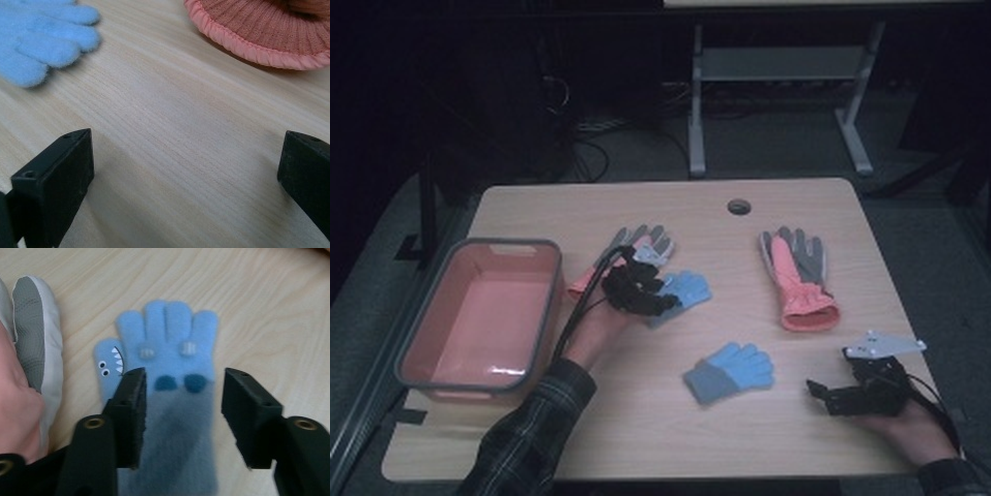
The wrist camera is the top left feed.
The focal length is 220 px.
Prompt: What is the depth value of the surface at [328, 57]? Measure in millimetres.
Response: about 110 mm

Prompt: i need the depth for the table at [177, 119]
Measure in millimetres.
Response: about 116 mm

Prompt: Distance of the surface at [27, 29] from the lens? Measure in millimetres.
Response: about 132 mm

Prompt: What's the spatial distance between the surface at [27, 29] and the surface at [259, 169]? Measure in millimetres.
Response: about 150 mm

Prompt: From where the camera sits, does the surface at [77, 235] lie nearer than the surface at [67, 90]? Write 1 for yes and 0 for no.
Response: 1

